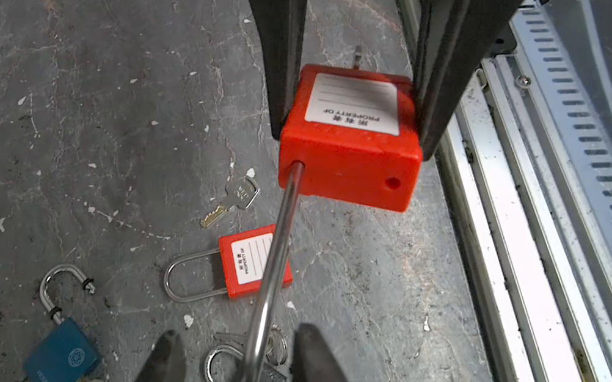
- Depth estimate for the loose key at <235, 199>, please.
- 32.3 cm
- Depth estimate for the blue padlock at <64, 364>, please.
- 26.0 cm
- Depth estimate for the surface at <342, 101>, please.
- 13.2 cm
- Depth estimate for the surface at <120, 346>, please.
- 28.0 cm
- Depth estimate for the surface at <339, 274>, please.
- 31.4 cm
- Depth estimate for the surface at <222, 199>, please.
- 32.5 cm
